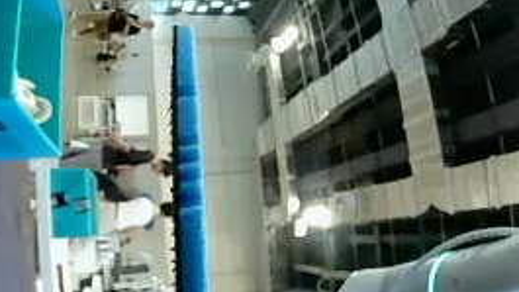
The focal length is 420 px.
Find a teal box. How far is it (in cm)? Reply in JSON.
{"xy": [77, 200], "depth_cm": 159.3}
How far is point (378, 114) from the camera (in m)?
5.615
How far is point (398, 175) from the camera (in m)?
5.314
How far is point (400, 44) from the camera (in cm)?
494.3
